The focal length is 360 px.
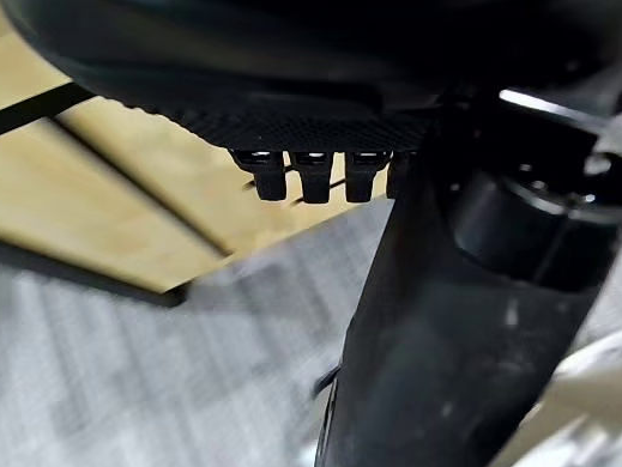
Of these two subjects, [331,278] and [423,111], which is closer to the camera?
[423,111]

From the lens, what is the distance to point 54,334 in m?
0.742

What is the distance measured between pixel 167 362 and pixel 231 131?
2.309 ft

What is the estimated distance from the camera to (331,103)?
0.062m

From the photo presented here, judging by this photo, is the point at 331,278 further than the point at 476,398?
Yes

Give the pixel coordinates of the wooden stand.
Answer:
[90,170]

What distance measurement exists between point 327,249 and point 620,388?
592 mm

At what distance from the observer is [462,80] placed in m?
0.053

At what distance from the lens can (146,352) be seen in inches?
27.62

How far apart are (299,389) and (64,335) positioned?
46.7cm

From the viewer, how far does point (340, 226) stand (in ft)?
2.316

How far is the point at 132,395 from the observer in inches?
26.83

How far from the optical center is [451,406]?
66mm

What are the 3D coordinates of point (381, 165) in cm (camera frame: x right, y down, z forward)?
(2.6, -2.4, 13.0)

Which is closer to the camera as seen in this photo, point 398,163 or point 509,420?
point 509,420

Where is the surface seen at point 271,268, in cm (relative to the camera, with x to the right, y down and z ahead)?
(-7.5, 6.9, 70.5)

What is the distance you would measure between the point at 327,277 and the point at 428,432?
2.011 feet

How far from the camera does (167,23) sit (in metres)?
0.049
